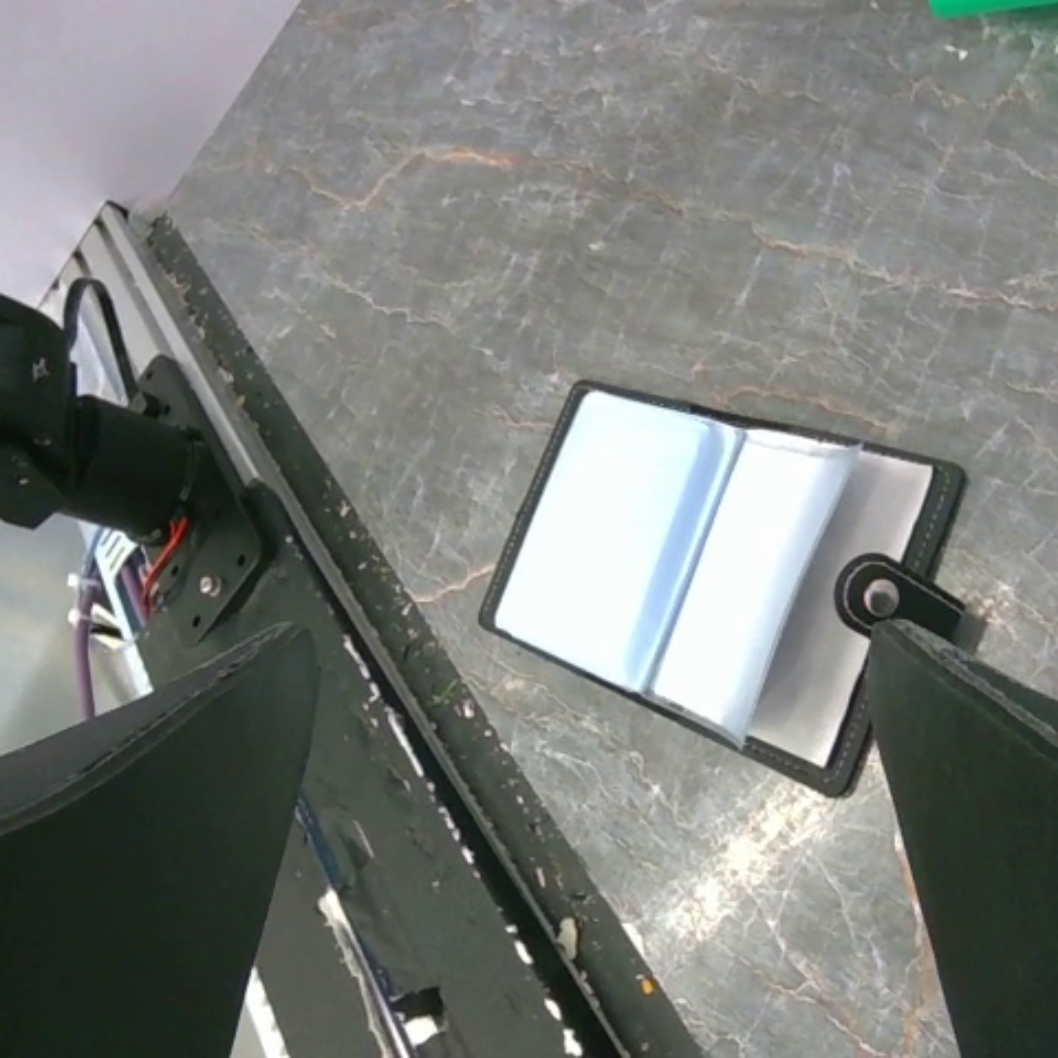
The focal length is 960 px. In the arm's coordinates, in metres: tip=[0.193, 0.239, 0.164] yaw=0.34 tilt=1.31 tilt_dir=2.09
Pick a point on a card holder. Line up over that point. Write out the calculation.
Card holder: at (724, 538)
Going straight down, the gripper lands at: (900, 755)
Offset right in the picture ≈ -0.047 m
Offset up in the picture ≈ 0.072 m
Picture right, in the arm's axes = (cos(yaw), sin(yaw)) = (cos(0.34), sin(0.34)) = (0.943, 0.333)
Picture up, in the arm's axes = (-sin(yaw), cos(yaw)) = (-0.333, 0.943)
Move = offset right * picture right + offset up * picture up = -0.047 * (0.943, 0.333) + 0.072 * (-0.333, 0.943) = (-0.068, 0.052) m
New position = tip + move = (0.193, 0.239) + (-0.068, 0.052) = (0.125, 0.291) m
Length of the move = sqrt((-0.068)^2 + 0.052^2) = 0.086 m
Lined up already (within 0.02 m)? 0.086 >= 0.02, so no
